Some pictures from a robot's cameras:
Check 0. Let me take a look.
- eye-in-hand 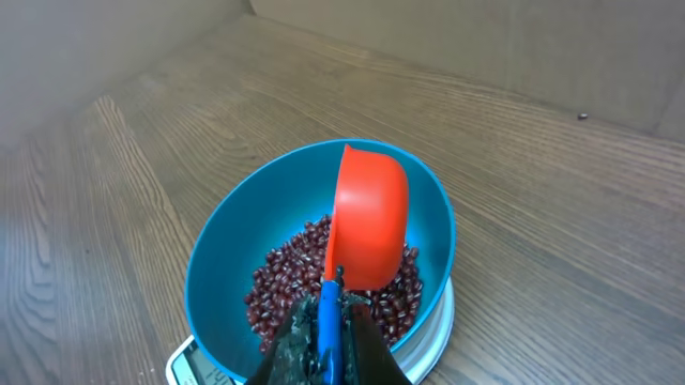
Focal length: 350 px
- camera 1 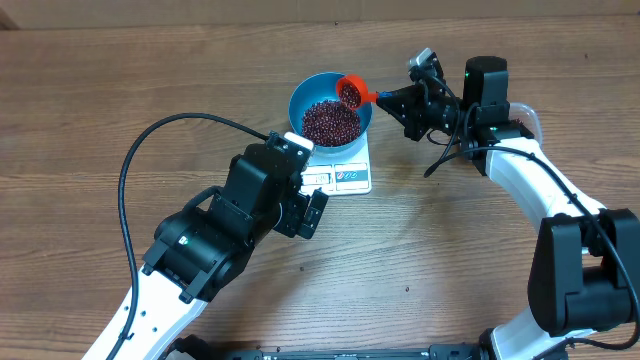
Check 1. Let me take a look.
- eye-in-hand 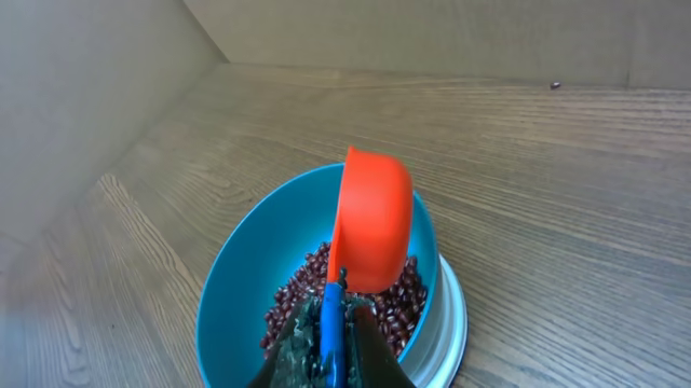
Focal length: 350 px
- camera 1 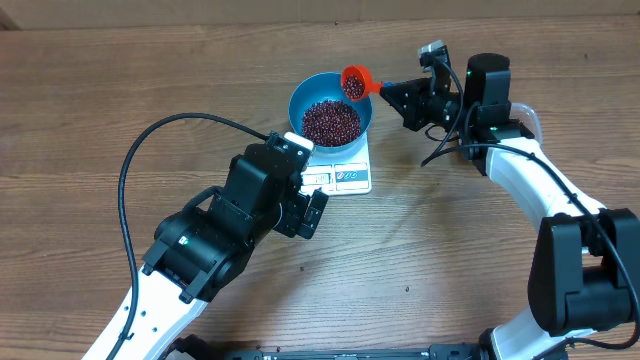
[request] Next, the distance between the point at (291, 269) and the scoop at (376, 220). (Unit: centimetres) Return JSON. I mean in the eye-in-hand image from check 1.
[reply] {"estimate_cm": 17.7}
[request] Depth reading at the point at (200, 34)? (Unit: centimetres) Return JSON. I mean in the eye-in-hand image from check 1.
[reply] {"estimate_cm": 85.2}
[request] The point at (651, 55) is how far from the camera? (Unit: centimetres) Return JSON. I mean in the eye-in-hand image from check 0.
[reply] {"estimate_cm": 27.2}
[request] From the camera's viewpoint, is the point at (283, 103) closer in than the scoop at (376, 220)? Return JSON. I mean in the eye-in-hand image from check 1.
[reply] {"estimate": false}
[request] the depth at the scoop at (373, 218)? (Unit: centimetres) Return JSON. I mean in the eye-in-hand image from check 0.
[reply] {"estimate_cm": 13.8}
